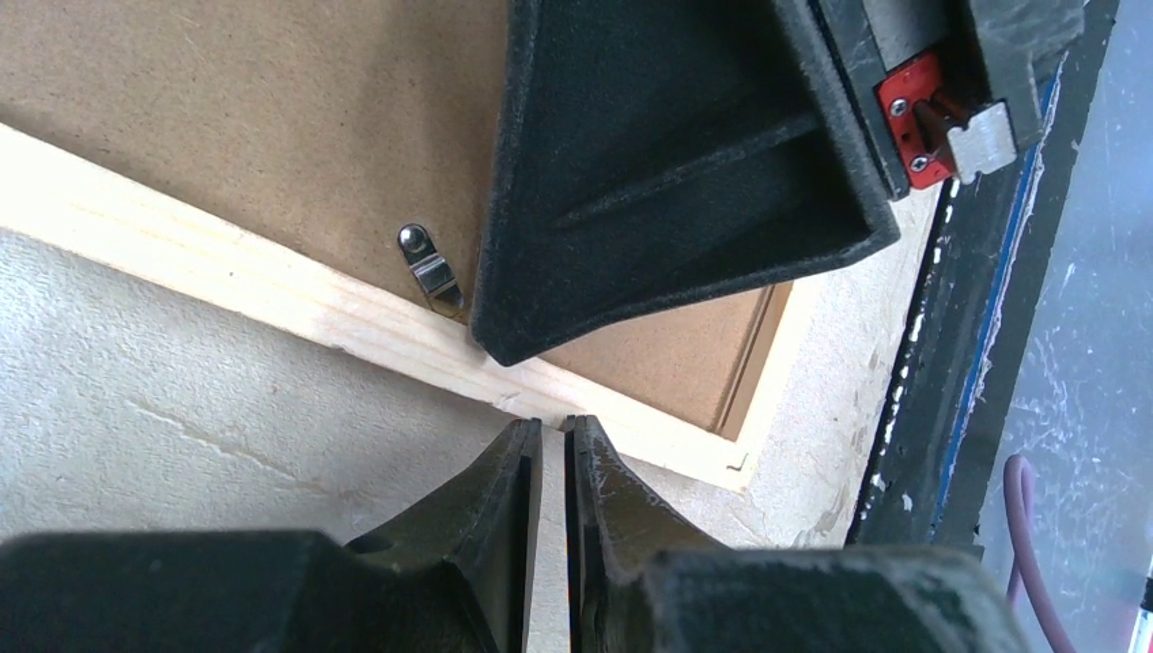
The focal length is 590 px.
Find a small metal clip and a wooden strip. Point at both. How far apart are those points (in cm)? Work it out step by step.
Small metal clip: at (430, 268), depth ~ 13.4 cm
Wooden strip: at (74, 204), depth ~ 9.6 cm
Difference across the image ~ 5.0 cm
Depth difference = 13.4 - 9.6 = 3.8 cm
Distance = sqrt(difference across the image**2 + depth difference**2) = sqrt(5.0**2 + 3.8**2) = 6.3 cm
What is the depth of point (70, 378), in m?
0.11
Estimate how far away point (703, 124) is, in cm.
8.8
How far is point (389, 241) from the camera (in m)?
0.13
